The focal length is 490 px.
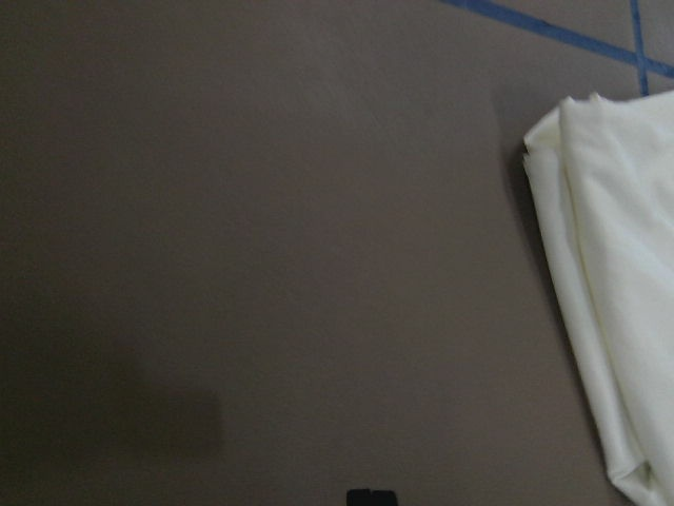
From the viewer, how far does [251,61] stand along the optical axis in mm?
213

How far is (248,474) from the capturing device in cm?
19.4

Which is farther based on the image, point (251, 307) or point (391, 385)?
point (391, 385)

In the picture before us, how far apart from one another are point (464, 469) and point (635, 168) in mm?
195

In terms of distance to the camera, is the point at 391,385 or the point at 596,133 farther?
the point at 596,133

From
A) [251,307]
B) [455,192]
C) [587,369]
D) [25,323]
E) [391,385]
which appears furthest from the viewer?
[587,369]

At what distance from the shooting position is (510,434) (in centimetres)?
26.1

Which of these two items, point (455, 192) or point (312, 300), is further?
point (455, 192)

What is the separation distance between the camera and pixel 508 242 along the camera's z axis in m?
0.273

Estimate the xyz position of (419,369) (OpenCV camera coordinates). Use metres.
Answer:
(0.040, 0.055, 0.238)

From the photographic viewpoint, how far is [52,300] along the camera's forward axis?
169mm

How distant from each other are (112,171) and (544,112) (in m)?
0.245

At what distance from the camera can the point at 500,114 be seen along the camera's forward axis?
0.918 ft

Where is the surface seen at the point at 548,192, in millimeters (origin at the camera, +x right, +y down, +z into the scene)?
(118, -35, 274)

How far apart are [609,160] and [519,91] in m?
0.065

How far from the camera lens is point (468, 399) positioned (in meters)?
0.250

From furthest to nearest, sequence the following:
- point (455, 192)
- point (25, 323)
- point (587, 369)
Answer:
point (587, 369) → point (455, 192) → point (25, 323)

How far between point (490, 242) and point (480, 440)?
0.103 meters

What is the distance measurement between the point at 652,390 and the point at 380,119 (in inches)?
8.53

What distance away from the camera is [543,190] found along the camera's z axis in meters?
0.275

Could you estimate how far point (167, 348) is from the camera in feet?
0.605

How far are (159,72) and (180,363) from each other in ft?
0.375

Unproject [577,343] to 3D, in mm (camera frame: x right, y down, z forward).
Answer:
(139, 50, 283)
